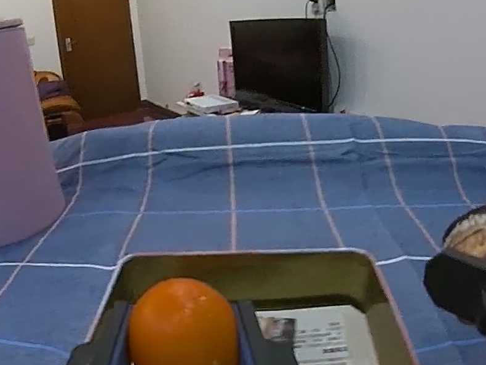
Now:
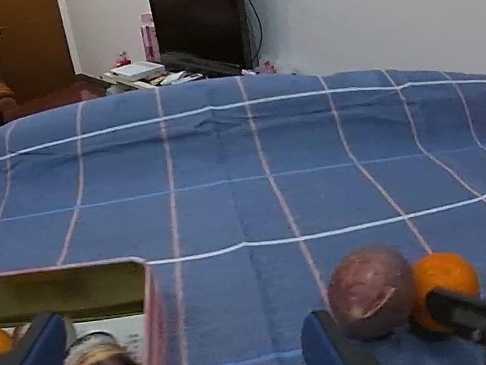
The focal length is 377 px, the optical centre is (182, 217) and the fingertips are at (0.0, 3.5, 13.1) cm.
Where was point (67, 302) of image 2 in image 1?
[254, 290]
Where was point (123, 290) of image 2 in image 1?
[318, 283]
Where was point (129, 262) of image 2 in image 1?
[348, 253]
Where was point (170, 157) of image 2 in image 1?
[318, 178]
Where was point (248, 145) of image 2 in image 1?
[382, 178]
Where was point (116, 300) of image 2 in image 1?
[304, 293]
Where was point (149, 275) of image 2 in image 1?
[372, 264]
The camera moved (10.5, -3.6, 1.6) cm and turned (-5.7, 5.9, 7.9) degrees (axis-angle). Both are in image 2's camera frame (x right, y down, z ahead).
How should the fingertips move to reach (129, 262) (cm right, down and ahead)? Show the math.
Same point in image 1: (348, 253)
Lens distortion: too large to triangulate
Estimated depth ~ 19.5 cm
Right of the camera = (x - centre x) * depth / focal length = (129 - 182) * 19.5 / 377 = -2.7 cm
Down from the camera = (y - centre y) * depth / focal length = (262 - 217) * 19.5 / 377 = 2.3 cm
From the fingertips = (right, down, depth) - fingertips = (-2.7, 2.3, 19.5) - (0.0, 3.5, 13.1) = (-2.7, -1.2, 6.4) cm
Between the fingers? no
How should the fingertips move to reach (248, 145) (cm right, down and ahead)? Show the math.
Same point in image 1: (382, 178)
Lens distortion: too large to triangulate
Estimated depth ~ 35.8 cm
Right of the camera ~ 6.4 cm
Down from the camera ~ -7.0 cm
From the fingertips = (right, down, depth) - fingertips = (6.4, -7.0, 35.8) - (0.0, 3.5, 13.1) = (6.4, -10.5, 22.7) cm
Between the fingers? no
